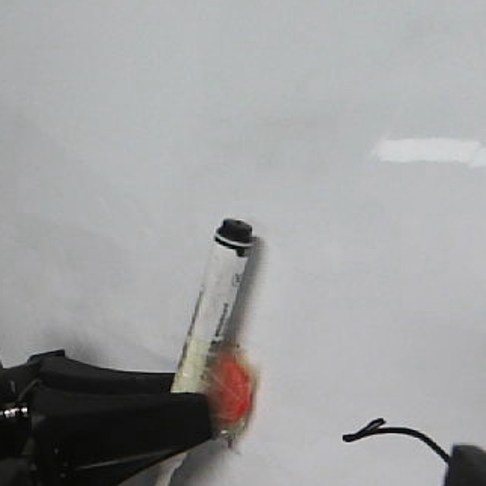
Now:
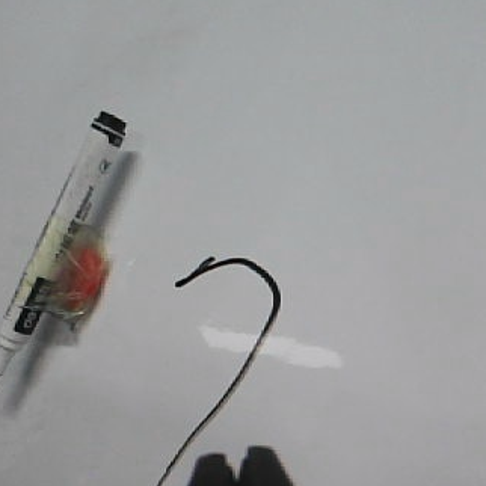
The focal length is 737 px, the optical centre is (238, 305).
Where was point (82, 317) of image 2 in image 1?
[238, 433]
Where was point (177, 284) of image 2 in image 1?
[345, 438]
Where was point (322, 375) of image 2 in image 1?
out of view
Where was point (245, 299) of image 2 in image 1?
[428, 475]
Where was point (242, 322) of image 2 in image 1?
out of view
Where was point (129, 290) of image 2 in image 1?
[288, 422]
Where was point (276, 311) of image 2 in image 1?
out of view
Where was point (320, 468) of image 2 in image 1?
out of view
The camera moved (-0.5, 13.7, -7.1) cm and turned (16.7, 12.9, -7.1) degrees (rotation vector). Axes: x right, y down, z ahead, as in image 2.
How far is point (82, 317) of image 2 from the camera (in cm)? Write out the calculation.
Same point in image 1: (238, 433)
Lens distortion: small
With the camera's turn undone = (238, 433) rotated by (-16.7, -12.9, 7.1) degrees = (27, 669)
Shift in y = 669 − 317 = 352 px
Pixels from centre = 669 − 305 = 364 px
Depth = (focal length × move down − pixels from centre × move ahead) ÷ shift = (737 × 13.7 − 364 × (-7.1)) ÷ 352 = (10096.9 − (-2584.4)) ÷ 352 = 12681.3 ÷ 352 = 36.0 cm
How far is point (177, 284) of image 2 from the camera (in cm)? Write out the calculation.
Same point in image 1: (345, 438)
Lens distortion: small
With the camera's turn undone = (345, 438) rotated by (-16.7, -12.9, 7.1) degrees = (146, 682)
Shift in y = 682 − 284 = 398 px
Pixels from centre = 682 − 305 = 377 px
Depth = (focal length × move down − pixels from centre × move ahead) ÷ shift = (737 × 13.7 − 377 × (-7.1)) ÷ 398 = (10096.9 − (-2676.7)) ÷ 398 = 12773.6 ÷ 398 = 32.1 cm
